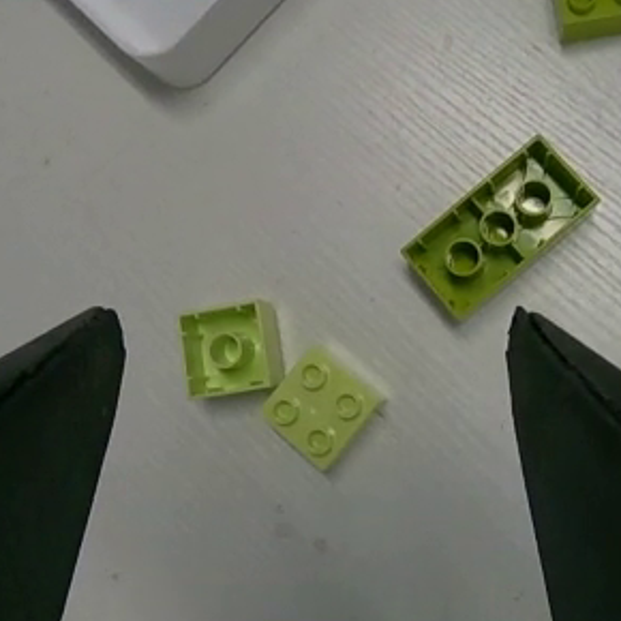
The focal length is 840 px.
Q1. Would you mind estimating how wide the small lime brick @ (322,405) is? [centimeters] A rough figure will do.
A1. 3 cm

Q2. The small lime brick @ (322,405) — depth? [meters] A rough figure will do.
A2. 0.29 m

